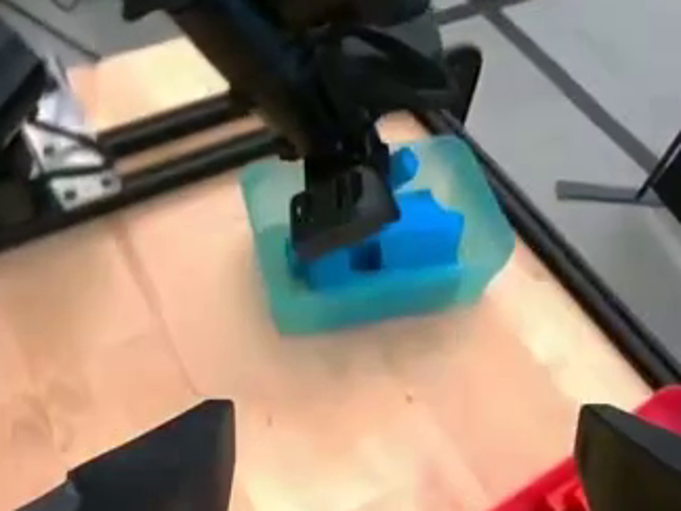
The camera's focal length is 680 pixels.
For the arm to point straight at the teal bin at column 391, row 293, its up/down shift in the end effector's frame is 0.11 m down.
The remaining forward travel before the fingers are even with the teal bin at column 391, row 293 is 0.38 m.
